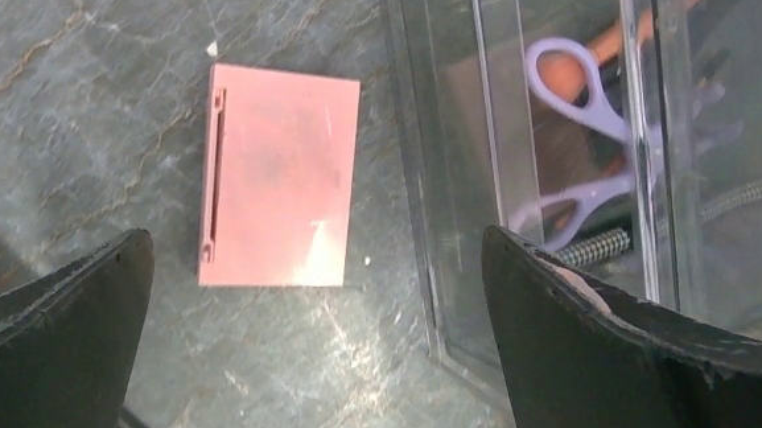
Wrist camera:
Operator: Can the hand, opened 3 centimetres, get around the pink rectangular compact?
Robot: no
Operator: If I'm looking through this camera, how far away is the pink rectangular compact (centimetres)?
Robot: about 19.3 centimetres
Operator: Determine the length of the pink rectangular compact. Use centimetres.
Robot: about 7.3 centimetres
